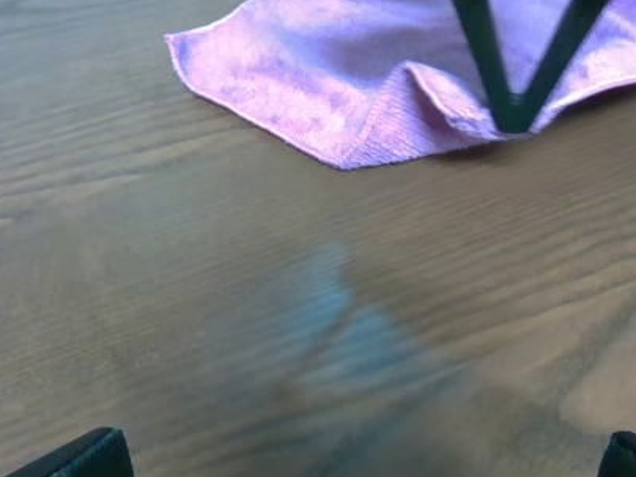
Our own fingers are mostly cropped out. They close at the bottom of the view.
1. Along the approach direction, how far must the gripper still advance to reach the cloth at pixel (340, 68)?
about 11 in
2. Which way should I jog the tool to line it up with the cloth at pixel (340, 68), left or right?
left
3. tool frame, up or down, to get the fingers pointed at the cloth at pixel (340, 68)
up
